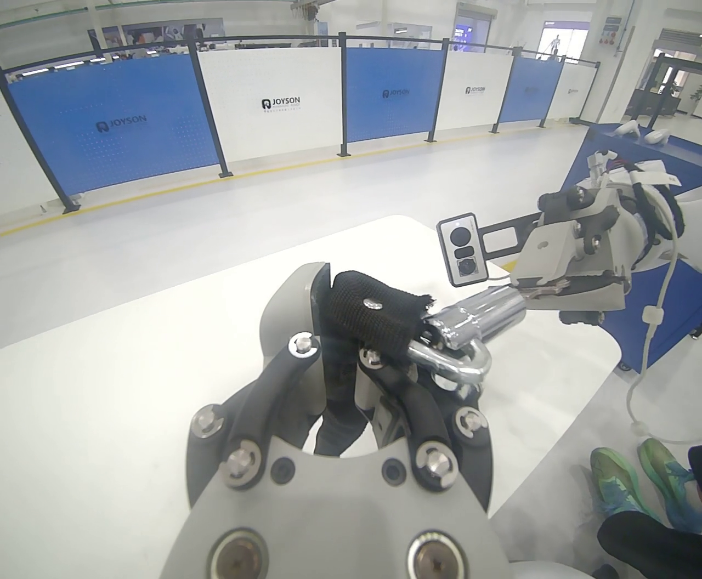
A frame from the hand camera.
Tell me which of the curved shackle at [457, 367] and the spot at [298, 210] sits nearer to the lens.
The curved shackle at [457, 367] is closer.
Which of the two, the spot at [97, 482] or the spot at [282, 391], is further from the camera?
I'd go with the spot at [97, 482].
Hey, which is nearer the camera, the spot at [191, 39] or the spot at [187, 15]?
The spot at [191, 39] is nearer the lens.
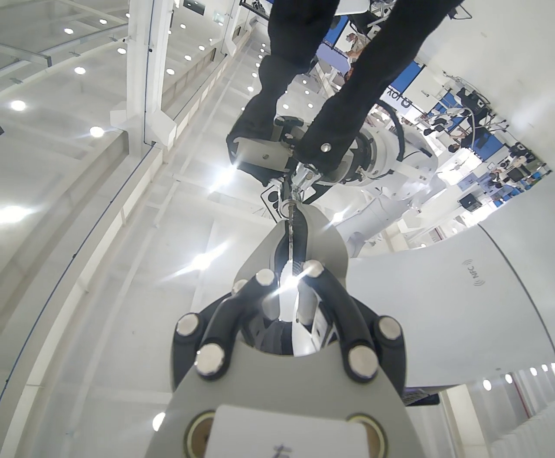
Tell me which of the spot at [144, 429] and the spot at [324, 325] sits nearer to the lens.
The spot at [324, 325] is closer.
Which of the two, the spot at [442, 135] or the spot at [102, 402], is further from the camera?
I'd go with the spot at [442, 135].
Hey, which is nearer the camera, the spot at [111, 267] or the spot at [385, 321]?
The spot at [385, 321] is nearer the lens.
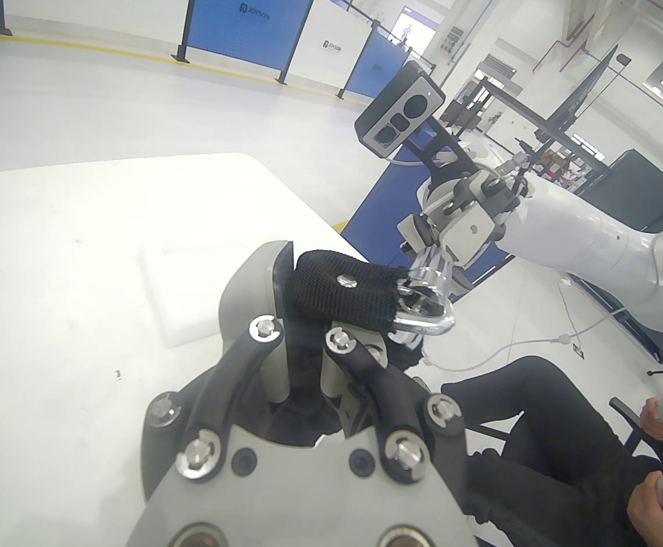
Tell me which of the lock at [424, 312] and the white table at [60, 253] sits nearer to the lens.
The lock is closer.
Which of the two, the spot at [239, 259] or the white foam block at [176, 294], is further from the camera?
I'd go with the spot at [239, 259].
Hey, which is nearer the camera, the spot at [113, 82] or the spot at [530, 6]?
The spot at [113, 82] is nearer the lens.
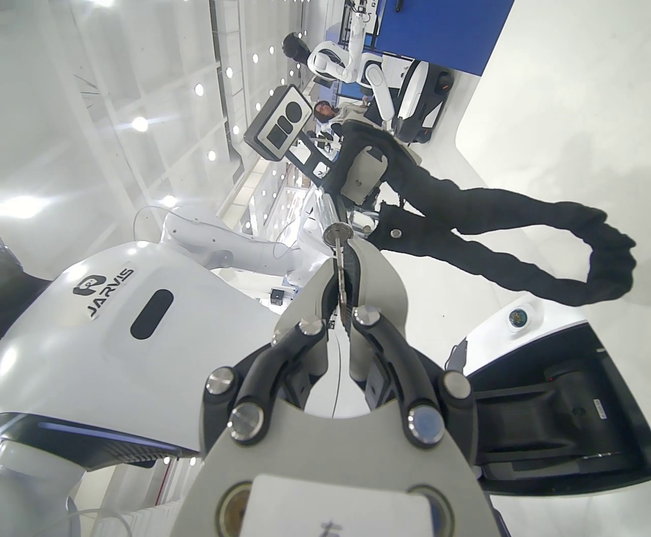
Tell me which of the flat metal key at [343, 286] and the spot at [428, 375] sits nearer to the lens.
The spot at [428, 375] is closer.
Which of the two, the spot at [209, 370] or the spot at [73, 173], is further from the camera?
I'd go with the spot at [73, 173].
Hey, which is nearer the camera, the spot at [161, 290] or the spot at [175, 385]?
The spot at [175, 385] is nearer the lens.
